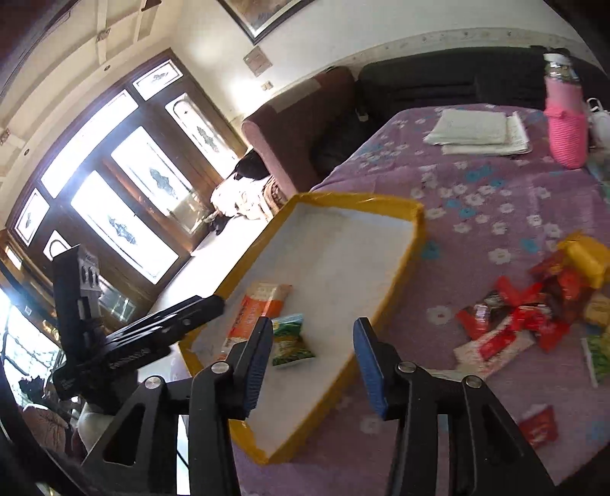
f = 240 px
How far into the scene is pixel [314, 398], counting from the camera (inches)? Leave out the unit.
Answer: 8.0
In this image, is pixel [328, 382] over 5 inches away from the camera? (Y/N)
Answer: Y.
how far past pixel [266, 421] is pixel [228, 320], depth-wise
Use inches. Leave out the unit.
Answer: 4.8
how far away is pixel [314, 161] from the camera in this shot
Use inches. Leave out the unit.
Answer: 53.2
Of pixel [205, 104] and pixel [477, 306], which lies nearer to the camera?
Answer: pixel [477, 306]
